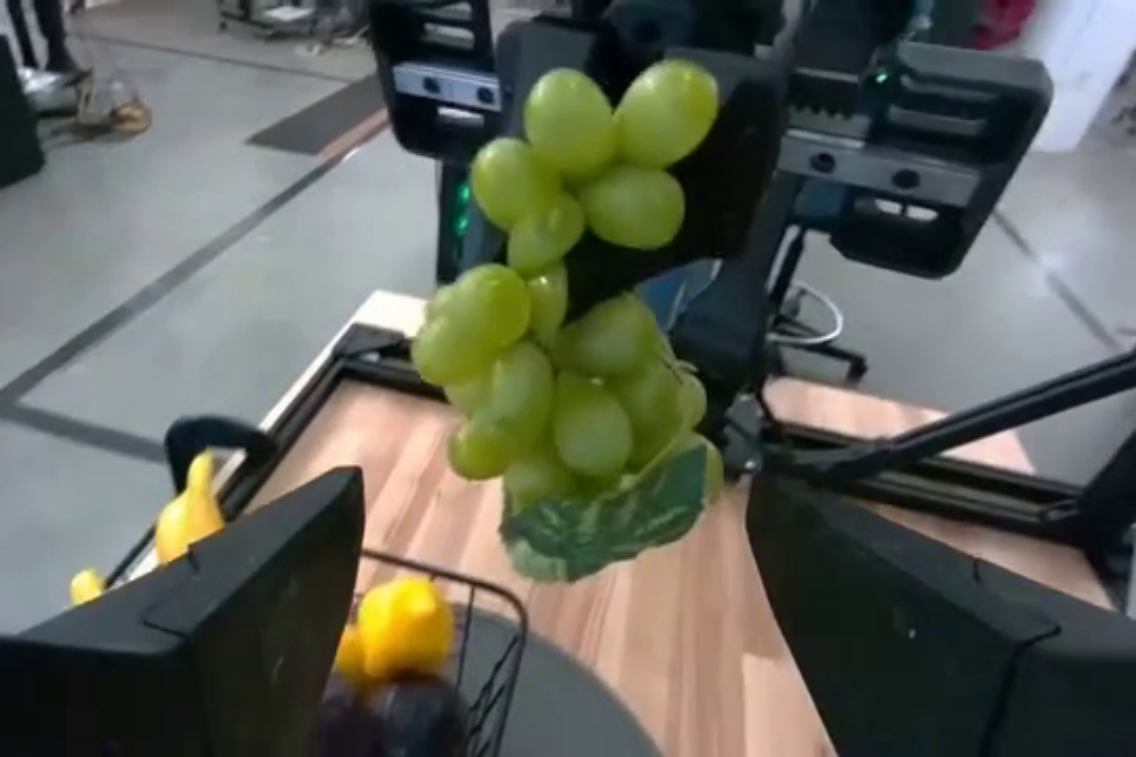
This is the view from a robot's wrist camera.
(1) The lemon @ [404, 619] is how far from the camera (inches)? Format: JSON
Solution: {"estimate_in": 13.3}
